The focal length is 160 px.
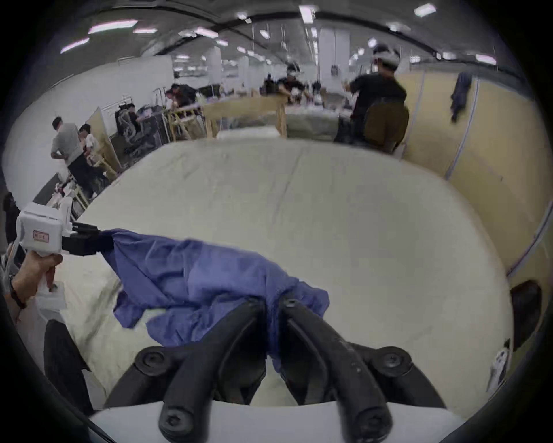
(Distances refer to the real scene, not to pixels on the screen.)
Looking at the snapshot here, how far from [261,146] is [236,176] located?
1.046ft

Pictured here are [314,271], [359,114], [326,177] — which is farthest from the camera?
[359,114]

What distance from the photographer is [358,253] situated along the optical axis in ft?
1.053

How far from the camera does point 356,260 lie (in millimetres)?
308

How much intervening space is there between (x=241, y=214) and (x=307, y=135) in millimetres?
1596

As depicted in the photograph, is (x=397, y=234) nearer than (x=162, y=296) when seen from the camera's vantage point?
No

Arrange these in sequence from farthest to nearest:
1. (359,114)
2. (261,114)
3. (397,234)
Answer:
(359,114)
(261,114)
(397,234)

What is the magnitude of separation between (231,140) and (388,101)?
3.940 ft

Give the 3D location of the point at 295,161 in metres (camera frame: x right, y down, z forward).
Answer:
(0.074, -0.241, 0.627)

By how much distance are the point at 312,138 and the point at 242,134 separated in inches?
35.73

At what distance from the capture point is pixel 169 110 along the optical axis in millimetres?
2408

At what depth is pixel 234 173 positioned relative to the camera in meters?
0.560

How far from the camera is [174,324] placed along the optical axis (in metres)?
0.164

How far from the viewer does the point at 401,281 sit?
263 millimetres

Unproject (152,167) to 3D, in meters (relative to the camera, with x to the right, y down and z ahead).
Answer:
(-0.662, -0.289, 0.676)

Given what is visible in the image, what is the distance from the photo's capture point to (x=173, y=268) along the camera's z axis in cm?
21.4

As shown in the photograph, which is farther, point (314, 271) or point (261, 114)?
point (261, 114)

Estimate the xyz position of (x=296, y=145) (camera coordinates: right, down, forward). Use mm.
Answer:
(101, -394, 780)

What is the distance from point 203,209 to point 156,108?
13.245ft

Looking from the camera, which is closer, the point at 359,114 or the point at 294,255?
the point at 294,255

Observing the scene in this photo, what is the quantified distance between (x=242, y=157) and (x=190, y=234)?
1.442 ft

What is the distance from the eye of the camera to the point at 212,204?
438mm

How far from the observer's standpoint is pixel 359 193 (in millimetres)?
479
